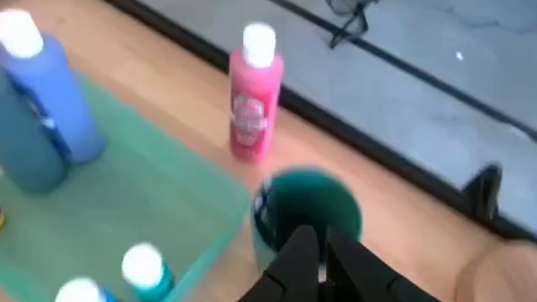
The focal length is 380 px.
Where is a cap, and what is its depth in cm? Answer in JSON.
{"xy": [14, 25], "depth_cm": 28.0}
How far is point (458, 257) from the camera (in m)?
0.42
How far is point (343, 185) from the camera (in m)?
0.30
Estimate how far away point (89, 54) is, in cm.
48.8
